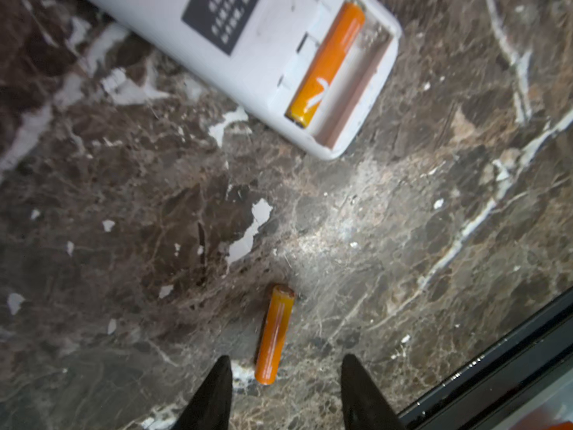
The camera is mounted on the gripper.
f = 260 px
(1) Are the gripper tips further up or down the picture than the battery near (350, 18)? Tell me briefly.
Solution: The gripper tips are further down in the picture.
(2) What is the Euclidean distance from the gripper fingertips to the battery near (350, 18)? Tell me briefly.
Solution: The distance from the fingertips to the battery near (350, 18) is 0.120 m.
